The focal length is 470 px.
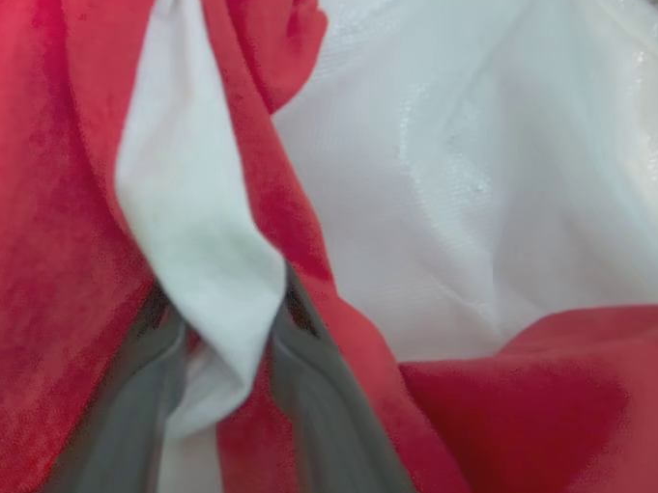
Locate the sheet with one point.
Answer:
[514, 154]

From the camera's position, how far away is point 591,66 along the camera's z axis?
0.149 metres

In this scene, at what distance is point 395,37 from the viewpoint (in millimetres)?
147

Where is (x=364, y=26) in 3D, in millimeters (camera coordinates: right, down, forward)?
(10, -65, 146)

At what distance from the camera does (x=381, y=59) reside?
146 mm

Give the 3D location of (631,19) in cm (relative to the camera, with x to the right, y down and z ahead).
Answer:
(8.1, -6.2, 14.9)

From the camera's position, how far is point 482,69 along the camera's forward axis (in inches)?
5.90

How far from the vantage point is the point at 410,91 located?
0.146 metres

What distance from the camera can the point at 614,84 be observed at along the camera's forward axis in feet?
0.491

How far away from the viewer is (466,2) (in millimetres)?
149

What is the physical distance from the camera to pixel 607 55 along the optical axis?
149 mm

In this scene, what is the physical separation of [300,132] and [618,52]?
90 millimetres
